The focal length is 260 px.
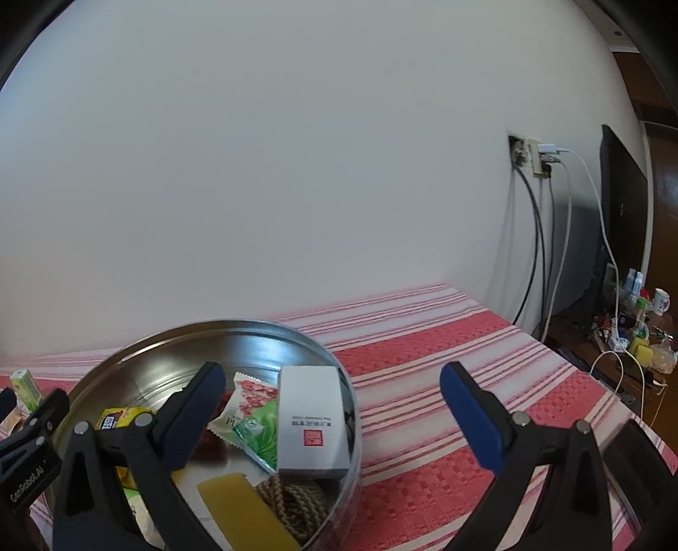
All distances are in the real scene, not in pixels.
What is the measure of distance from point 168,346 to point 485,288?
0.593 metres

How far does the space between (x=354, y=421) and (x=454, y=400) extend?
0.220 feet

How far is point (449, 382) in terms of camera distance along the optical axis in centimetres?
9.5

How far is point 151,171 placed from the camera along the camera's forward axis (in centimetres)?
28.9

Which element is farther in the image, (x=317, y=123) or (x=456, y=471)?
(x=317, y=123)

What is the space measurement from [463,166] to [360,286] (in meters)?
0.297

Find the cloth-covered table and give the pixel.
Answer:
(445,352)

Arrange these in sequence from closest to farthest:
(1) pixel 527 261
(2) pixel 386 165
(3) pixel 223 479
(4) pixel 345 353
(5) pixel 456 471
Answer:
(3) pixel 223 479
(5) pixel 456 471
(4) pixel 345 353
(2) pixel 386 165
(1) pixel 527 261

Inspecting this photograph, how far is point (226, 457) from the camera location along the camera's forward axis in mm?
167

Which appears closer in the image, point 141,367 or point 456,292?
point 141,367

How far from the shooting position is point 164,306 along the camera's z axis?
1.215ft

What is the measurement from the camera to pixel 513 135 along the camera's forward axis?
0.393 meters

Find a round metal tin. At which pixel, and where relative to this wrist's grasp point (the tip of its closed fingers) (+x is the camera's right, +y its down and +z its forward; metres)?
[140,360], offset (-0.209, 0.043, 0.095)

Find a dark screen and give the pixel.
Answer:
(623,229)

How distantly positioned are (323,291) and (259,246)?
0.126m

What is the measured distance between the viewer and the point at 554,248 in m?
0.527

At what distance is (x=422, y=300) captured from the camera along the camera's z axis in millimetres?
416

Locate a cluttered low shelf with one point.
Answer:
[636, 335]

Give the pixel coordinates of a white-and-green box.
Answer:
(27, 390)

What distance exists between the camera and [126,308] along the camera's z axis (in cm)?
35.1

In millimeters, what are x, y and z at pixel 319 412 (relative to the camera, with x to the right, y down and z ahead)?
(-7, 76, 148)

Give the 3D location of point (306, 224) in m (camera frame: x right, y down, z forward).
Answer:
(-0.035, -0.096, 0.380)
